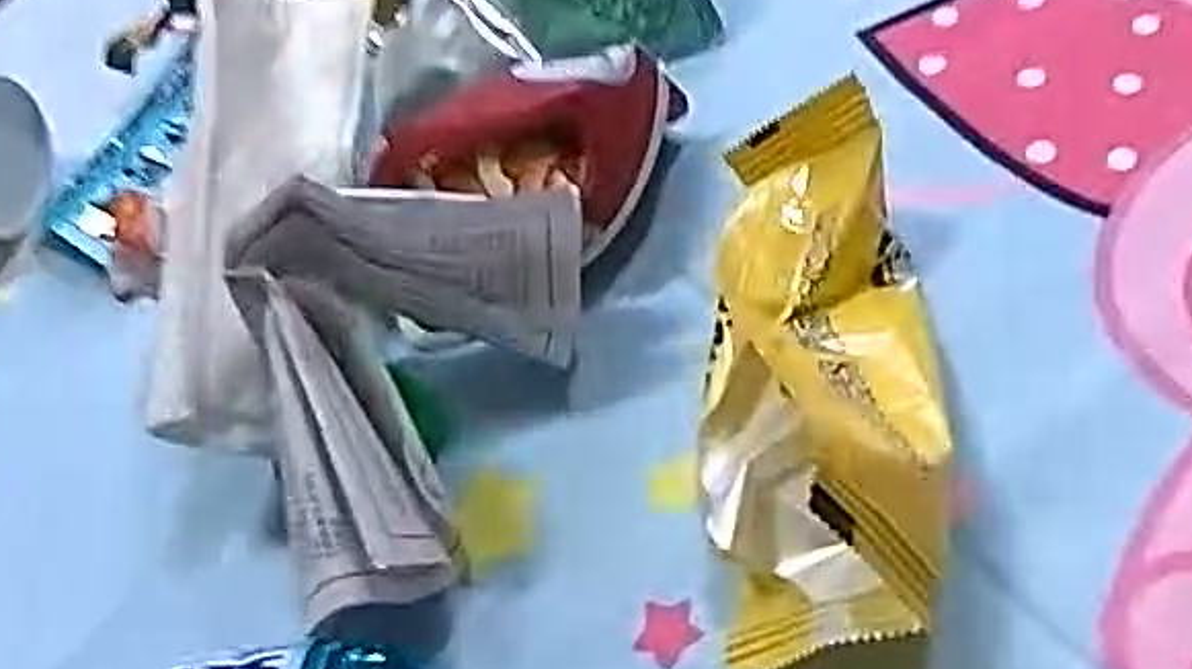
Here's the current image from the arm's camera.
What's the yellow snack wrapper's width? -> Maybe 4.2 centimeters.
distance from camera to the yellow snack wrapper? -> 18.8 centimeters or so.
